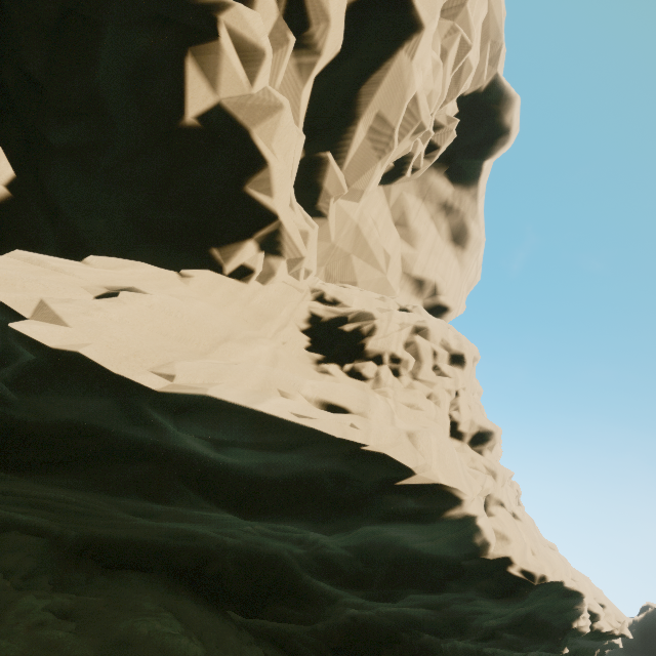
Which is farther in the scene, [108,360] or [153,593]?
[153,593]

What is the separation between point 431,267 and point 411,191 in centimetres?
511

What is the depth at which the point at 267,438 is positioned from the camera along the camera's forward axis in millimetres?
3836

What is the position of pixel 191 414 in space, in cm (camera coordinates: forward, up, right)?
(316, -83, -132)

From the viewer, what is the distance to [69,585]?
9.38 metres

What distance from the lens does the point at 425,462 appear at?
5.38m

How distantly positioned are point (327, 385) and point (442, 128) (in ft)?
63.4

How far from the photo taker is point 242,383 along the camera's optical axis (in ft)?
14.8

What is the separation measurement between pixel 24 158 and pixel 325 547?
1198 centimetres

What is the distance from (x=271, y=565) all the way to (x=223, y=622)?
2.01 metres

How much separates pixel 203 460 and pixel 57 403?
6.53ft

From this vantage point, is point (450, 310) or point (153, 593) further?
point (450, 310)

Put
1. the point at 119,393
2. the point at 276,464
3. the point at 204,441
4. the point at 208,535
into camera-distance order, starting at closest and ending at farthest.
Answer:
the point at 119,393 → the point at 204,441 → the point at 276,464 → the point at 208,535

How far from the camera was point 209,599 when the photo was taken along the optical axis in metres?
11.0

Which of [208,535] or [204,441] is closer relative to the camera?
[204,441]

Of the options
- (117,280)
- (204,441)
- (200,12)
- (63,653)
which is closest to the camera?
(204,441)

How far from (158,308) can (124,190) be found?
545 cm

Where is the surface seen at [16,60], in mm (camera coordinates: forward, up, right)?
(7512, 6115, -7124)

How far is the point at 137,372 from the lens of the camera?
344cm

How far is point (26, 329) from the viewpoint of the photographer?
117 inches

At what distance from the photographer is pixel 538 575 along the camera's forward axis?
850 cm

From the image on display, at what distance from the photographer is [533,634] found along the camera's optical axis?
11.5 metres

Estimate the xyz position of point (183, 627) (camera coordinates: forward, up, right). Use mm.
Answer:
(8695, -7948, -3818)
